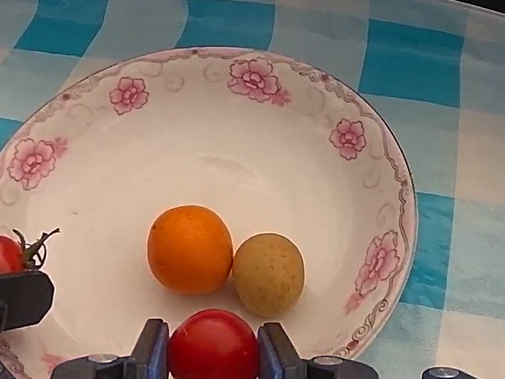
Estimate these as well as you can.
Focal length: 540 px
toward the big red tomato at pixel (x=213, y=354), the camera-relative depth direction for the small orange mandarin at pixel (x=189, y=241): closer
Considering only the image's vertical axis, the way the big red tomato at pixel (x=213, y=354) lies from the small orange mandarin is down.
